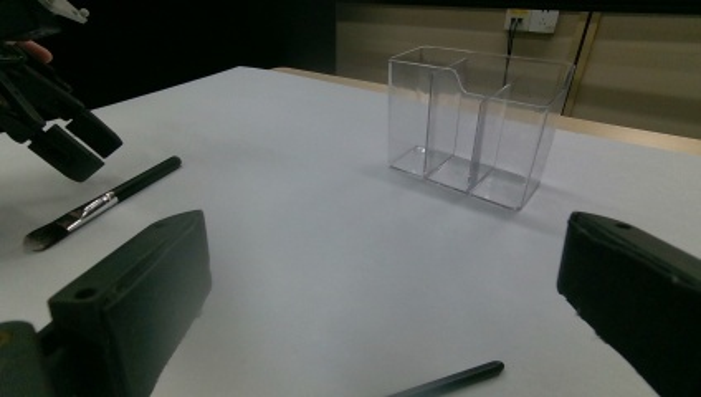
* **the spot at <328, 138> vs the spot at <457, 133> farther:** The spot at <328, 138>.
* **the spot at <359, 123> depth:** 442 mm.
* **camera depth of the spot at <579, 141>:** 375 mm.
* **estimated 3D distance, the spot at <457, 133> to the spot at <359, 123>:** 182 mm.
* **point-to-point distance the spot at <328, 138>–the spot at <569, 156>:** 249 mm.
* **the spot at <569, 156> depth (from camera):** 350 mm.
